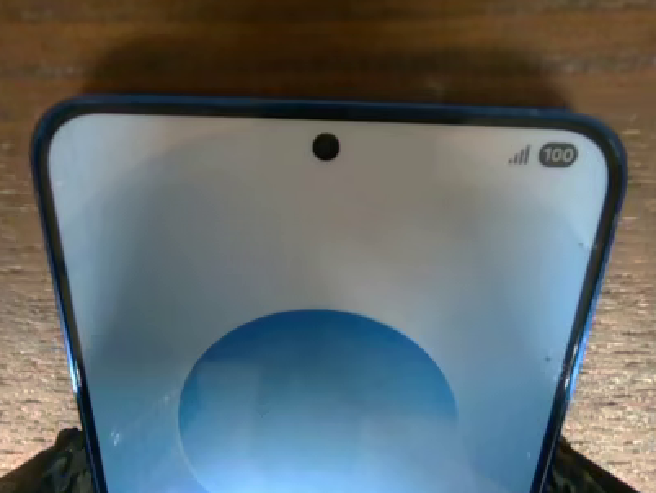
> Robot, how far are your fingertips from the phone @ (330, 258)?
4.6 centimeters
